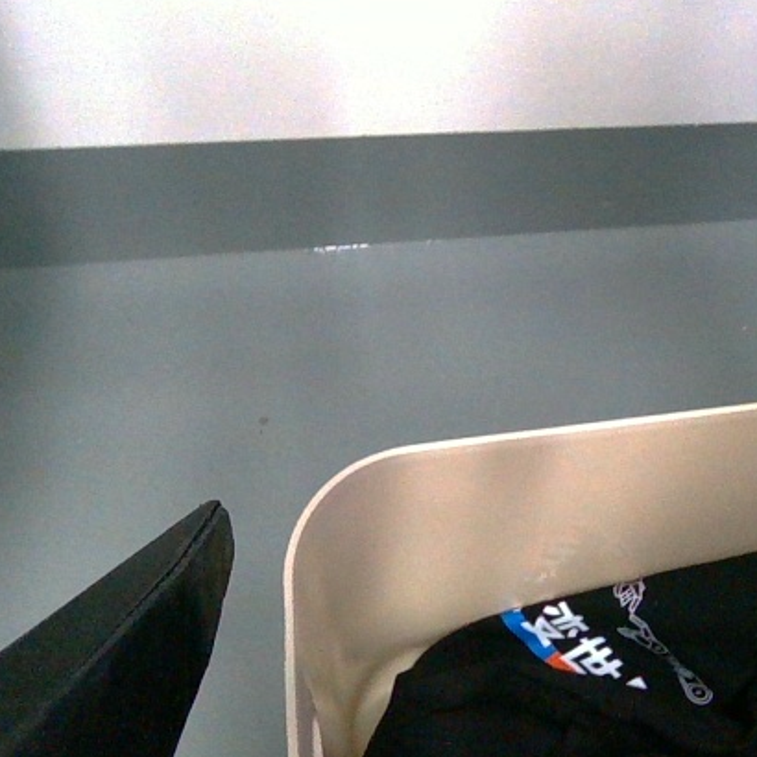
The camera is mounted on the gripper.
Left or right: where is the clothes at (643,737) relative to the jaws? Right
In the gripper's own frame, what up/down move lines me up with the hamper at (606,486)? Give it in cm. Down 12.8 centimeters
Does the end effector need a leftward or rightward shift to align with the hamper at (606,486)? Right
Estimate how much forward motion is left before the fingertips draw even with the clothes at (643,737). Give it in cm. ~16.2 centimeters
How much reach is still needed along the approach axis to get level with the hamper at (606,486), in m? ~0.185 meters
